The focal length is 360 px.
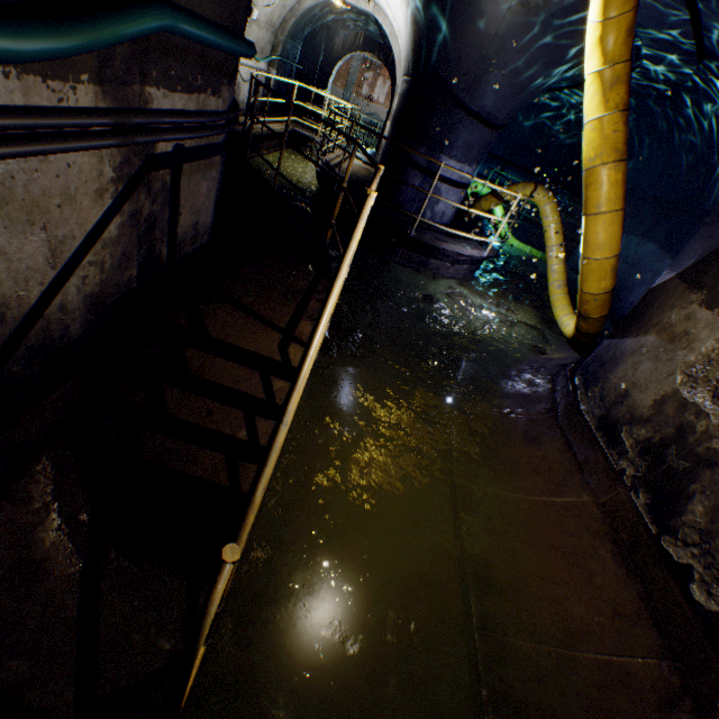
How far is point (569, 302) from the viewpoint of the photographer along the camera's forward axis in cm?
812

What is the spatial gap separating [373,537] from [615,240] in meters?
4.29

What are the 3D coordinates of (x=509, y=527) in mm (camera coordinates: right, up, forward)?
(1355, -1517, 3248)

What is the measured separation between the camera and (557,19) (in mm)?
5469

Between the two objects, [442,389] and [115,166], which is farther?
[442,389]

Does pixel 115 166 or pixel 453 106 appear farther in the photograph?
pixel 453 106

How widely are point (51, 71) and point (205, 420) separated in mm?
1863

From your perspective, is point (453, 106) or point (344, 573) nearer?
point (344, 573)

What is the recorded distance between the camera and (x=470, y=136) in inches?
285

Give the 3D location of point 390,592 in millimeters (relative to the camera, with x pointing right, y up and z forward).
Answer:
(224, -1693, 2611)

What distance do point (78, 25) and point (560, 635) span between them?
432 centimetres

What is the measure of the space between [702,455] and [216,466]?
371cm

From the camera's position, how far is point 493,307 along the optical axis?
7602mm

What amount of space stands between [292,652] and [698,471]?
3.28 m

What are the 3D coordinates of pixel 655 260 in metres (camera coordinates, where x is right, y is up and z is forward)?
(6.56, 2.20, 7.96)

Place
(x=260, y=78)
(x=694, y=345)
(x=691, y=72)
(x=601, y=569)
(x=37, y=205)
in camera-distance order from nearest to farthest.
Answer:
1. (x=37, y=205)
2. (x=601, y=569)
3. (x=694, y=345)
4. (x=691, y=72)
5. (x=260, y=78)

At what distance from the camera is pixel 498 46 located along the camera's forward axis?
6016 mm

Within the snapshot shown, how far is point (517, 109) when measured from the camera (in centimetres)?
736

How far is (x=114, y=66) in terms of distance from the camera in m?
1.78

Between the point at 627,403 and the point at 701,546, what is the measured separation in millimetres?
1409

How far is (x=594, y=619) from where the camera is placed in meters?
2.68

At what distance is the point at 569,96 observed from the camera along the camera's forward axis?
10.8 metres

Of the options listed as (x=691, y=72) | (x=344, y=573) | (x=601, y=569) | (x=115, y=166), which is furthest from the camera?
(x=691, y=72)
